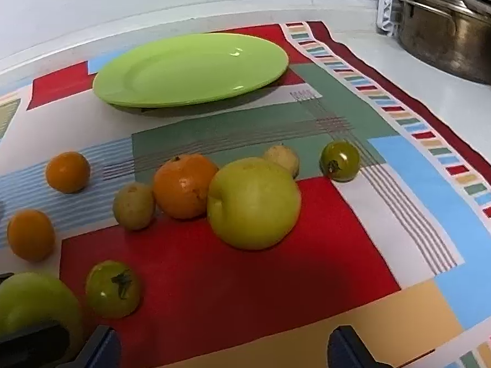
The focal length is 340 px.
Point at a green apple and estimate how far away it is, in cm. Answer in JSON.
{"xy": [254, 201], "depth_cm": 16.3}
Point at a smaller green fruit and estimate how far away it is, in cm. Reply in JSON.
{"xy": [113, 288], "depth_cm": 15.7}
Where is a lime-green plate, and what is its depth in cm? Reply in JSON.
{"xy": [202, 66], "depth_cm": 37.1}
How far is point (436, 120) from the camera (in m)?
0.282
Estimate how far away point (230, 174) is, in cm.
17.2
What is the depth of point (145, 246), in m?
0.202
